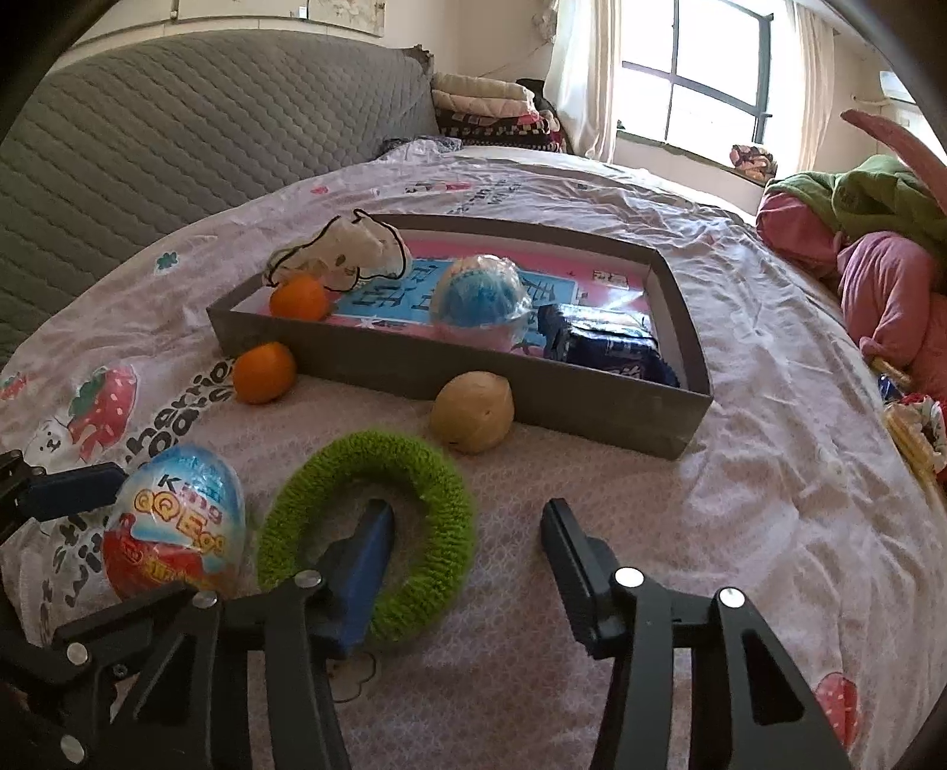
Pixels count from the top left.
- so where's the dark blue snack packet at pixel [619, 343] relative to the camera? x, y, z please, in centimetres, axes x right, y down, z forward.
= (6.9, -3.3, 15.5)
